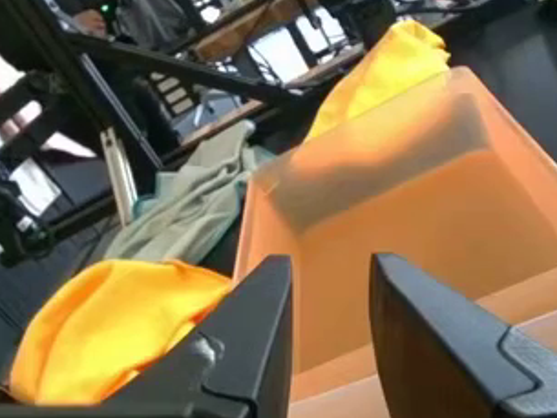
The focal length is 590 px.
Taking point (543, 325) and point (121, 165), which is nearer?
point (543, 325)

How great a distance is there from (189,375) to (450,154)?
1.432 ft

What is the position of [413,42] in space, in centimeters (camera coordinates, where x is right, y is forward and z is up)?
(14.4, 62.8, 17.8)

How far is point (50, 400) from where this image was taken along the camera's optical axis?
43.3cm

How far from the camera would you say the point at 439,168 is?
1.555 ft

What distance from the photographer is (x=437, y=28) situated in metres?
0.709

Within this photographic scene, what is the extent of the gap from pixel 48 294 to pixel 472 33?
3.122 metres

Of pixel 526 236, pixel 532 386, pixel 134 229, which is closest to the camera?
pixel 532 386

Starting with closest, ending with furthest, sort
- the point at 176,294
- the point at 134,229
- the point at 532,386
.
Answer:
the point at 532,386
the point at 176,294
the point at 134,229

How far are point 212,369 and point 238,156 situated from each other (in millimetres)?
633

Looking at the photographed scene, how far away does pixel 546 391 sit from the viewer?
0.061m

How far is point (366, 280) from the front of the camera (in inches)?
16.13

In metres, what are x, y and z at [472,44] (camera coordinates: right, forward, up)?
(0.225, 0.680, 0.191)

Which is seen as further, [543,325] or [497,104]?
[497,104]

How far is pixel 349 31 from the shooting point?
733mm

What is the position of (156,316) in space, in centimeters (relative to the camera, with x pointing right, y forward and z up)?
(-9.4, 46.4, -8.3)

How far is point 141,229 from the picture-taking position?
0.653 meters

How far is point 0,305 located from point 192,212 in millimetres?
2717

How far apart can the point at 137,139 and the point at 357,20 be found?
328mm

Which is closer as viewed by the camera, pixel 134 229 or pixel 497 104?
pixel 497 104

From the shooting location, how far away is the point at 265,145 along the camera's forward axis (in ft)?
2.463

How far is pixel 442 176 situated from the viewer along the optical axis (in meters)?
0.466

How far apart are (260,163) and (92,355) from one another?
31.1cm
